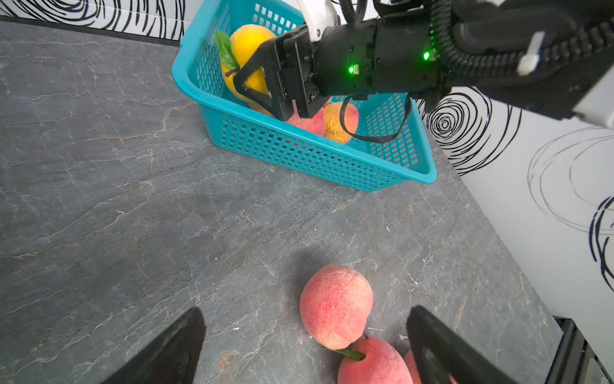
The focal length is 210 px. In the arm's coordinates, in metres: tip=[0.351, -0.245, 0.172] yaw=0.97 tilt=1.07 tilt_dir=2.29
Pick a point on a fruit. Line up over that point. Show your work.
Fruit: pixel (335, 306)
Where the gripper would land: (239, 326)
Error right in the picture ≈ 0.078 m
Error up in the picture ≈ 0.015 m
Picture right, in the arm's axes = (cos(yaw), sin(yaw)) = (cos(0.97), sin(0.97)) = (0.565, 0.825)
Picture up, in the arm's axes = (-sin(yaw), cos(yaw)) = (-0.825, 0.565)
Move = error right × picture right + error up × picture up = 0.078 × (0.565, 0.825) + 0.015 × (-0.825, 0.565) = (0.032, 0.073) m
Target = tip + move = (0.351, -0.245) + (0.032, 0.073) = (0.383, -0.172) m
Length of the move = √(0.032² + 0.073²) = 0.080 m
Lined up before the move (within 0.02 m)? 0.080 ≥ 0.02, so no
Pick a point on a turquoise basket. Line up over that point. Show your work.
Turquoise basket: pixel (301, 151)
Where the gripper would land: (239, 326)
Error right in the picture ≈ 0.038 m
Error up in the picture ≈ 0.182 m
Picture right, in the arm's axes = (cos(yaw), sin(yaw)) = (cos(0.97), sin(0.97)) = (0.565, 0.825)
Picture up, in the arm's axes = (-sin(yaw), cos(yaw)) = (-0.825, 0.565)
Move = error right × picture right + error up × picture up = 0.038 × (0.565, 0.825) + 0.182 × (-0.825, 0.565) = (-0.129, 0.134) m
Target = tip + move = (0.351, -0.245) + (-0.129, 0.134) = (0.222, -0.111) m
Length of the move = √((-0.129)² + 0.134²) = 0.186 m
Lined up before the move (within 0.02 m)? 0.186 ≥ 0.02, so no
